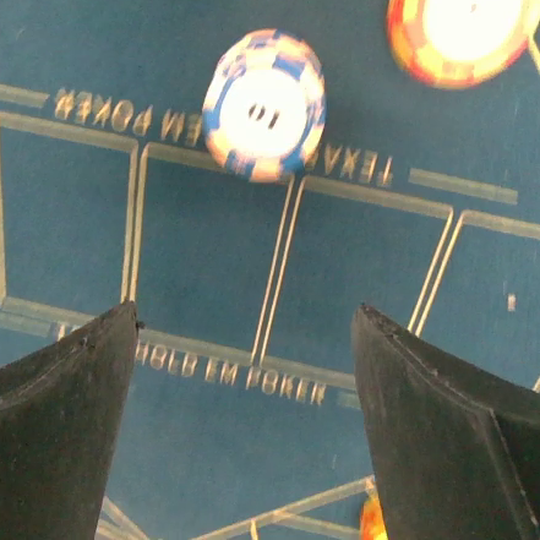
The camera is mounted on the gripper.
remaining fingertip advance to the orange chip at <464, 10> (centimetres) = 6
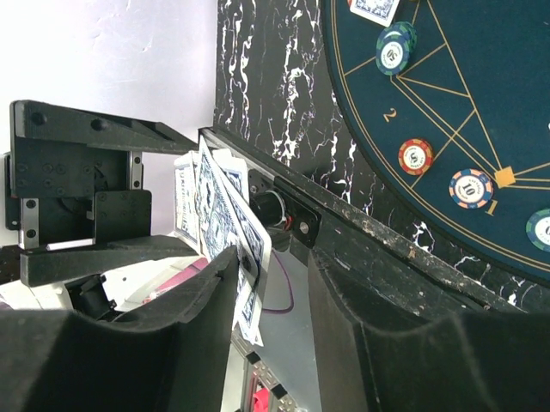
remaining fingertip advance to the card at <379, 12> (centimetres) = 31
